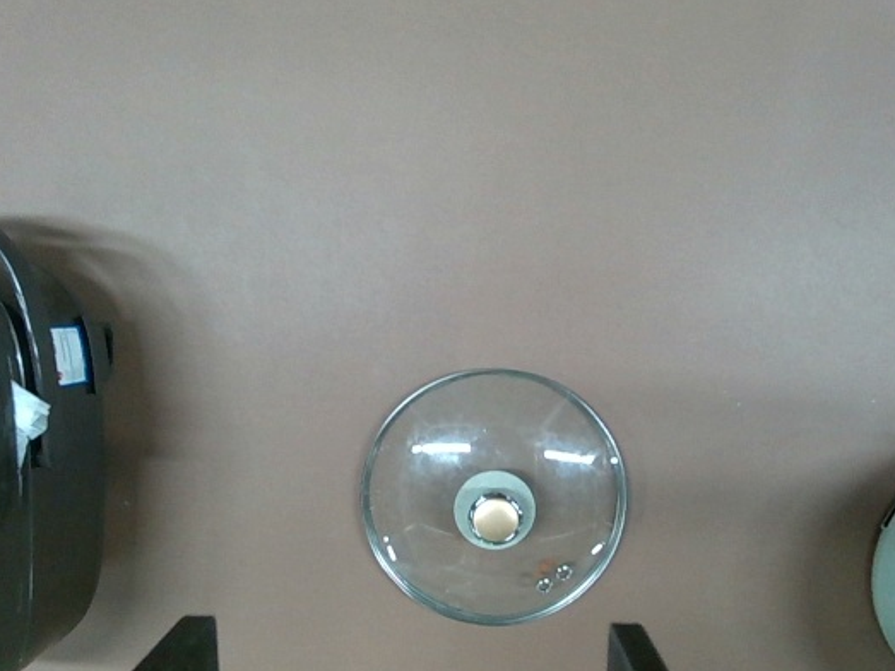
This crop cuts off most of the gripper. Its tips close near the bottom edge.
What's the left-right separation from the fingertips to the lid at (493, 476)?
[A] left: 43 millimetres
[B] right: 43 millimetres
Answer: B
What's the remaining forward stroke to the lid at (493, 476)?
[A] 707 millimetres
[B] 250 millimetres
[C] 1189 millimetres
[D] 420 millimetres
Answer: D
